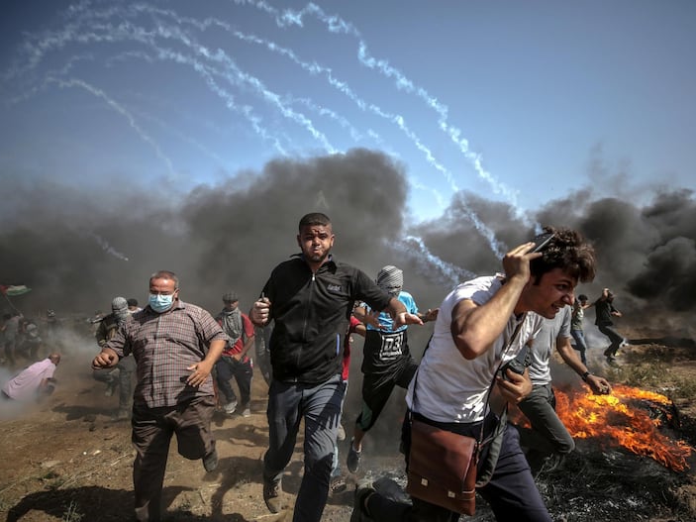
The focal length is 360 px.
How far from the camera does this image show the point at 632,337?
14711 millimetres

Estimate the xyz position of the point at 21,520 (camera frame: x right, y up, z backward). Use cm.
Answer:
(-324, -258, -375)

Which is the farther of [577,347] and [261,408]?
[577,347]

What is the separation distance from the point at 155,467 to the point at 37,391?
725 cm

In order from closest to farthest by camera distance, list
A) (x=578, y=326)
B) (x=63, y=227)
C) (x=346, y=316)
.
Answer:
(x=346, y=316) < (x=578, y=326) < (x=63, y=227)

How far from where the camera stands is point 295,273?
125 inches

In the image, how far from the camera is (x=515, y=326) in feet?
6.09

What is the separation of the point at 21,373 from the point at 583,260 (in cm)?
1060

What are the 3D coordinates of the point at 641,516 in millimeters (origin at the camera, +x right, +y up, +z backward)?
(2897, -2523, -3431)

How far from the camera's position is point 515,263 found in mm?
1642

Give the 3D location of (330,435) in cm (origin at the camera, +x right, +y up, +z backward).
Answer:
(-14, -142, -296)

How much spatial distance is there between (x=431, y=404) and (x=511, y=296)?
2.59ft

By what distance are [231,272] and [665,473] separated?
19639 millimetres

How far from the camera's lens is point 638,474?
4.05 meters

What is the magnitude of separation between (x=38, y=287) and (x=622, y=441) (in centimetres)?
2833

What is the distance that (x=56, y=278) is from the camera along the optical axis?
75.5ft

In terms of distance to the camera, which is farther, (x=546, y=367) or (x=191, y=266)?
(x=191, y=266)

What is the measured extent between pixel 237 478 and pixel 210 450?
1356mm

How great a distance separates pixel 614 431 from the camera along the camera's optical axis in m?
4.67

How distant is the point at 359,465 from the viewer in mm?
4927

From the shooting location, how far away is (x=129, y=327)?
332 centimetres

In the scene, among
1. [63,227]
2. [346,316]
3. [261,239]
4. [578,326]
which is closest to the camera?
[346,316]

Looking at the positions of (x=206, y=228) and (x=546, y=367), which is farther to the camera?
(x=206, y=228)
